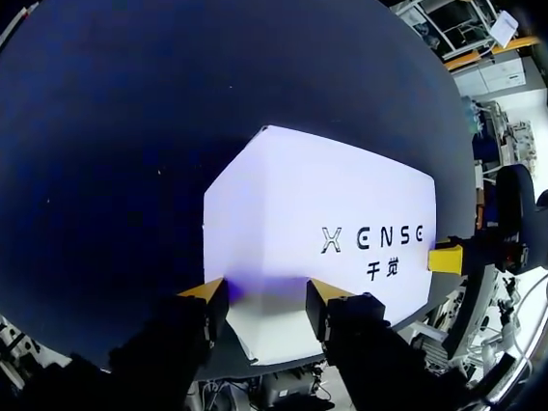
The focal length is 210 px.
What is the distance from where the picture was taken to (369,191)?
0.129 metres

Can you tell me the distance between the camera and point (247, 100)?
0.142 meters

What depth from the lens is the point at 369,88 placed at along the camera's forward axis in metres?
0.193

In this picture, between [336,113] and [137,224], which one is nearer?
[137,224]

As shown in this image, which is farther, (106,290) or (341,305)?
(106,290)

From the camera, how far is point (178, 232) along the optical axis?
0.412 feet

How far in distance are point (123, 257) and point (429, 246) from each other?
27.9 cm

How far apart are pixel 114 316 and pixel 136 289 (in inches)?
1.45

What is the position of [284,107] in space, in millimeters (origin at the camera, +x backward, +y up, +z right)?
(-153, 80, 9)

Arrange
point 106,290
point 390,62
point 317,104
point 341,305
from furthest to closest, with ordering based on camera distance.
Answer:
point 390,62, point 317,104, point 106,290, point 341,305

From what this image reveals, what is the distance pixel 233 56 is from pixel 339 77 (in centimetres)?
10.9

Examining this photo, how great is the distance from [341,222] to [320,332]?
6.5 centimetres

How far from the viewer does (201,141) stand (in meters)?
0.131

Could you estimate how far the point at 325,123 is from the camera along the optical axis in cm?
16.8

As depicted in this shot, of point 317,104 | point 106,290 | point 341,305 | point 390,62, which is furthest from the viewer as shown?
point 390,62

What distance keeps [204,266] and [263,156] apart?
85 mm

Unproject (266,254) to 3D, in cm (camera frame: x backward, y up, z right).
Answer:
(-10.1, -2.4, -0.4)

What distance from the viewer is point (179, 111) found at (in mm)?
125

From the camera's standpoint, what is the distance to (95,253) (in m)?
0.101

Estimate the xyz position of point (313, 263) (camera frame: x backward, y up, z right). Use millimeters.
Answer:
(-111, -33, 22)

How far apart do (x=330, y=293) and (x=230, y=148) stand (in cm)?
11.3

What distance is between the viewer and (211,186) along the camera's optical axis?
0.426 ft
